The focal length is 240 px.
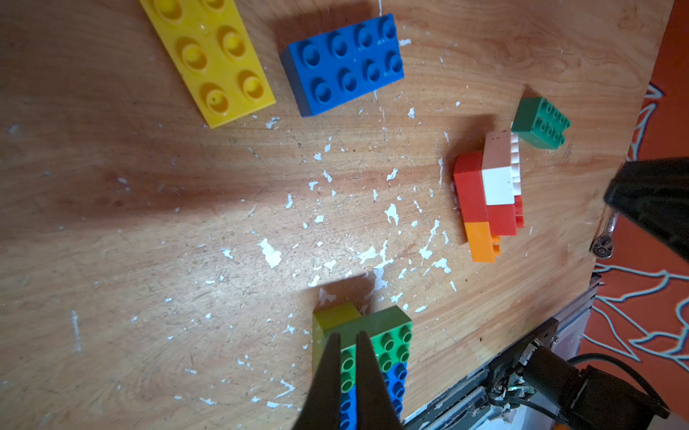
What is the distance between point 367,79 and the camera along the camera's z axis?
0.132m

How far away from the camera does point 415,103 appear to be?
17.8 cm

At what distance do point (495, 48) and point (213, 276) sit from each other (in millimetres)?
268

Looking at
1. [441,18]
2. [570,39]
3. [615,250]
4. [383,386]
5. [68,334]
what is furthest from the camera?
[615,250]

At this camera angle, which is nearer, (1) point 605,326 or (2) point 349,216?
(2) point 349,216

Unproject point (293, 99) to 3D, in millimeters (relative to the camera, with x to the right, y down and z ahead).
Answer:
(-31, -58, 137)

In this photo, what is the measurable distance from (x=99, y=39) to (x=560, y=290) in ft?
2.027

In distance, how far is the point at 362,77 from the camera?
133 mm

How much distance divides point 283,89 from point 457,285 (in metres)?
0.248

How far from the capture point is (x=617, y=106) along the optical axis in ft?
1.173

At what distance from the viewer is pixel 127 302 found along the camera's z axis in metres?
0.122

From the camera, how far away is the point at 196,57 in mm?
96

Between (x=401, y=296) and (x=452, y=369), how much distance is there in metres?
0.165

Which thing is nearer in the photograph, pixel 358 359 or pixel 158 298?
pixel 358 359

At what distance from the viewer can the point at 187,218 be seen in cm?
12.6

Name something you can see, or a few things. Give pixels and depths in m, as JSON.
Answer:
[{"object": "yellow brick", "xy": [212, 59], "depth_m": 0.099}]

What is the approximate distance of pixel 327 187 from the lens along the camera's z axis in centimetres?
16.0

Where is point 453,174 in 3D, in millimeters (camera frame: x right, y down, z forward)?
(94, -29, 217)
